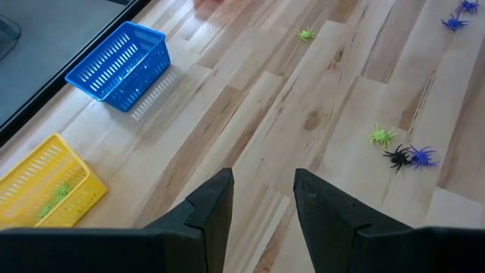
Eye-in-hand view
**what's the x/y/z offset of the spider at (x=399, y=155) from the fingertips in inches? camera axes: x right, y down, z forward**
(7.0, 0.1, 7.2)

